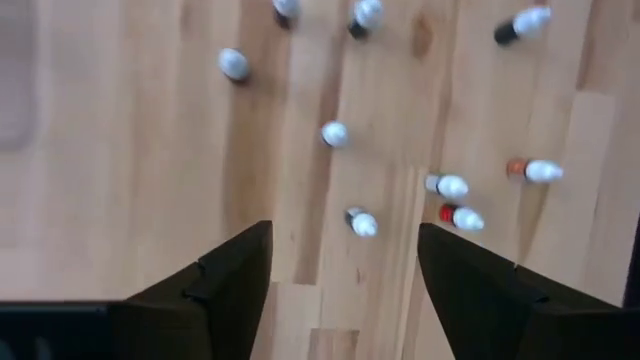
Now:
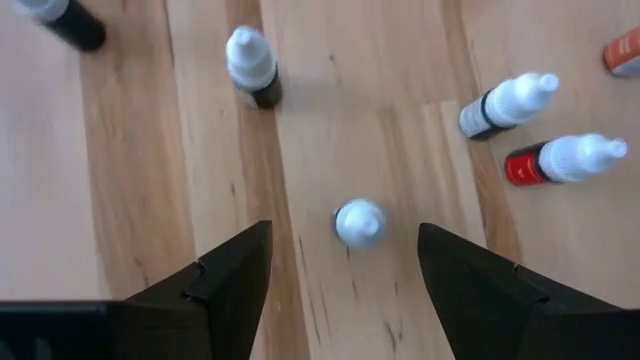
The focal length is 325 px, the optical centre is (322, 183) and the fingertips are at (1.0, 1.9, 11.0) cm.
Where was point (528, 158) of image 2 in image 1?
[450, 210]
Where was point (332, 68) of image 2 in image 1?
[370, 132]
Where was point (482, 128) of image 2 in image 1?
[434, 191]
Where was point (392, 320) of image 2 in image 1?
[360, 268]
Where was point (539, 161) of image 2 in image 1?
[453, 214]
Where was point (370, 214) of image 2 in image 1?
[371, 223]
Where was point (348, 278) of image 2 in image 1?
[345, 243]
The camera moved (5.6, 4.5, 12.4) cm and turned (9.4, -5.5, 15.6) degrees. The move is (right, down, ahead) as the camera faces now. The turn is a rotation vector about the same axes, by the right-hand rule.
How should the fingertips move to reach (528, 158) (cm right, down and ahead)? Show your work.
In image 1: (450, 210)
Lens distortion: small
With the camera's turn undone = (450, 210) rotated by (-9.4, 5.5, -15.6) degrees = (500, 224)
Parallax in y = 224 − 158 = 66 px
Pixels from centre = 224 − 183 = 41 px
Depth = (focal length × move down − pixels from centre × move ahead) / parallax = (325 × 4.5 − 41 × 12.4) / 66 = (1462.5 − 508.4) / 66 = 954.1 / 66 = 14.5 cm
Right of the camera = (x − centre x) × depth / focal length = (528 − 322) × 14.5 / 325 = 9.2 cm
Down from the camera = (y − centre y) × depth / focal length = (158 − 183) × 14.5 / 325 = -1.1 cm
Offset = (right, down, depth) − fingertips = (9.2, -1.1, 14.5) − (1.0, 1.9, 11.0) = (8.2, -3.0, 3.5) cm
Between the fingers? no
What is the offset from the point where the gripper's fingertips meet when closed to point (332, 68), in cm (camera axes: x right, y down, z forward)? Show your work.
In image 1: (370, 132)
Lens distortion: small
With the camera's turn undone = (370, 132) rotated by (-9.4, 5.5, -15.6) degrees = (393, 169)
Parallax in y = 169 − 68 = 101 px
Pixels from centre = 169 − 183 = -14 px
Depth = (focal length × move down − pixels from centre × move ahead) / parallax = (325 × 4.5 − (-14) × 12.4) / 101 = (1462.5 − (-173.6)) / 101 = 1636.1 / 101 = 16.2 cm
Right of the camera = (x − centre x) × depth / focal length = (332 − 322) × 16.2 / 325 = 0.5 cm
Down from the camera = (y − centre y) × depth / focal length = (68 − 183) × 16.2 / 325 = -5.7 cm
Offset = (right, down, depth) − fingertips = (0.5, -5.7, 16.2) − (1.0, 1.9, 11.0) = (-0.5, -7.6, 5.2) cm
Between the fingers? no
